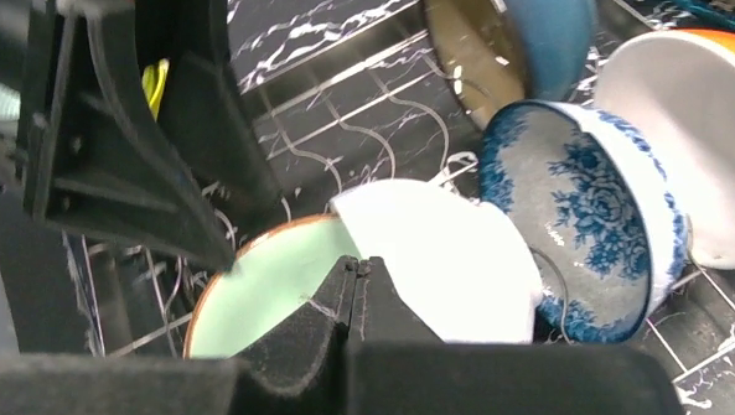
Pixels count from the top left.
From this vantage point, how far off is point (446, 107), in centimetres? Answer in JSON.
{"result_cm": 41.4}

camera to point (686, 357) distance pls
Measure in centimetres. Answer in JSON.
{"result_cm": 28.7}

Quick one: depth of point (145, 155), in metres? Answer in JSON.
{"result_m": 0.212}

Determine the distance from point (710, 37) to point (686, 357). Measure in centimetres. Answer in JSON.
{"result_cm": 17.3}

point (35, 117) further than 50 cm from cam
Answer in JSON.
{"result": false}

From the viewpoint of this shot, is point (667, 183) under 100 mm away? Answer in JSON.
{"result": false}

